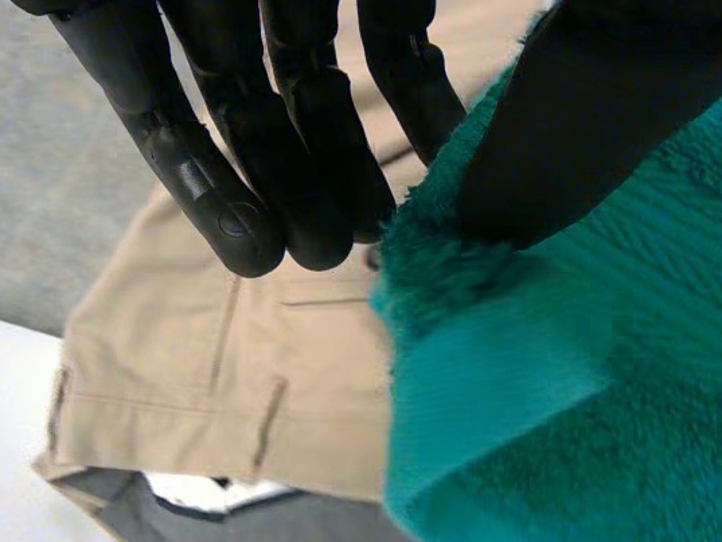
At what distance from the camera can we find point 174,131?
0.12 meters

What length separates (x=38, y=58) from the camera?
0.50m

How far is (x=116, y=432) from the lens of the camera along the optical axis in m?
0.31

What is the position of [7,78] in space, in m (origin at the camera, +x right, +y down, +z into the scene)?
(-0.330, -0.180, 0.500)

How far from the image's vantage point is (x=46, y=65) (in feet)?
1.67

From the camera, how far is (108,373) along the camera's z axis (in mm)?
320

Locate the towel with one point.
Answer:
[616,418]

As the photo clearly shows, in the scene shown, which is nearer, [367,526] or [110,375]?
[367,526]

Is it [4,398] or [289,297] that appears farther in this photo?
[4,398]

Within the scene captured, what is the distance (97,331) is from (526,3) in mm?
324

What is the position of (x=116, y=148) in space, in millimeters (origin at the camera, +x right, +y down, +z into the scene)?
(-257, -129, 561)

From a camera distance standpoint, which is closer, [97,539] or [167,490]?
[167,490]

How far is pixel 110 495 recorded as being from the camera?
356 millimetres

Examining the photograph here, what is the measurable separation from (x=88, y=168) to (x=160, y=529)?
1.295 ft

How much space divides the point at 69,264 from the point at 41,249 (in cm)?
3.2

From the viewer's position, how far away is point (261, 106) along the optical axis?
0.12 metres

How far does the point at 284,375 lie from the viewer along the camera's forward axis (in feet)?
0.97

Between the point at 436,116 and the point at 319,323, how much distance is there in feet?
0.57
